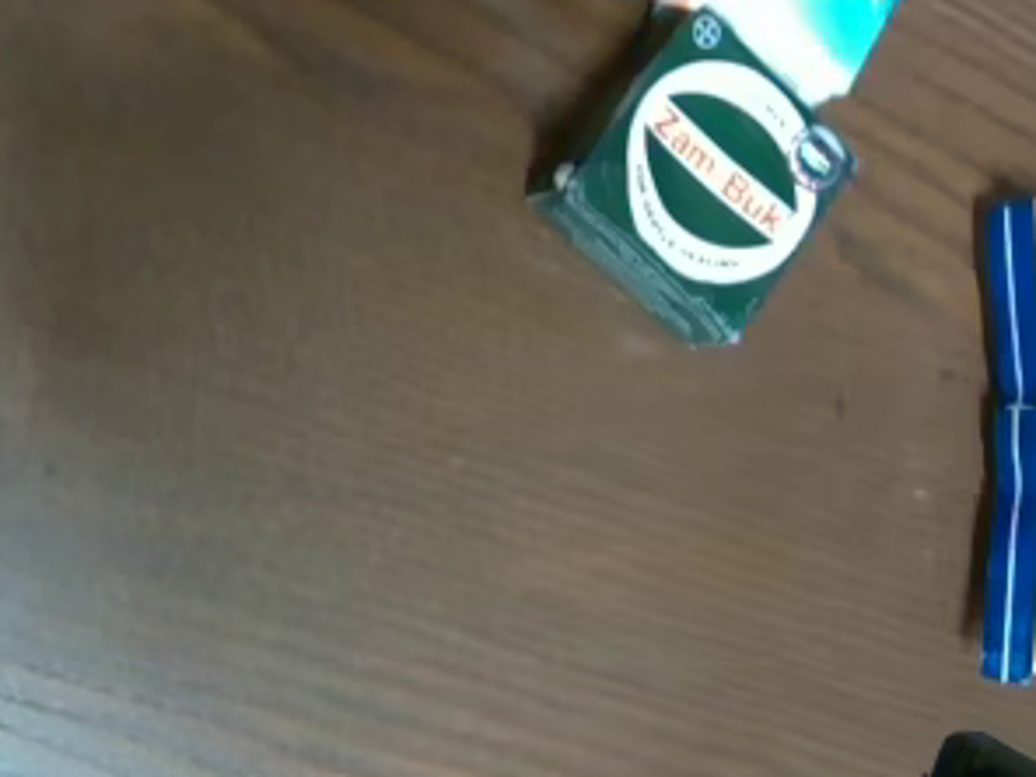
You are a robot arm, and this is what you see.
I'm curious how wide the dark green box is. Use centimetres. Number only.
Answer:
6.0
